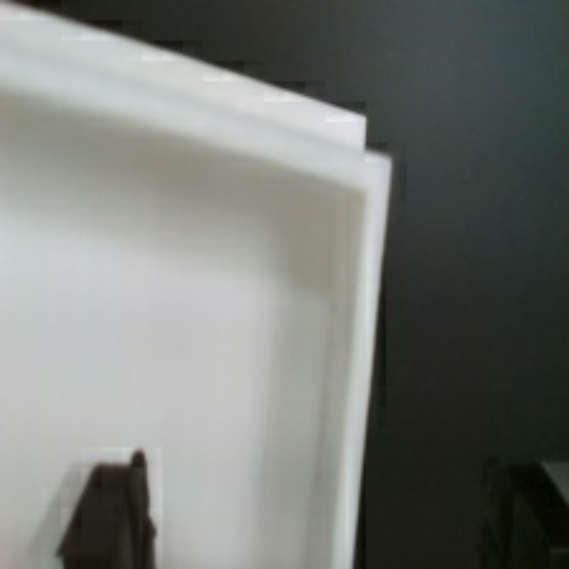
Check whether the distance from the camera to the point at [288, 105] is below 400 millimetres. Reply YES or NO. -> YES
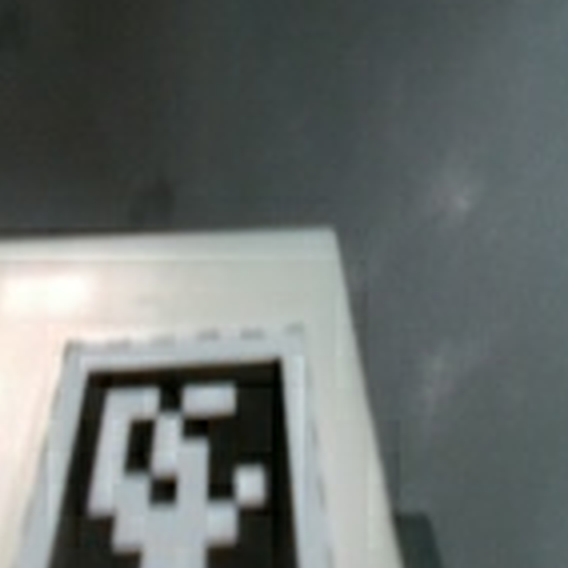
Check whether the distance from the camera to the point at [358, 202] is below 90 millimetres. Reply YES or NO. -> NO
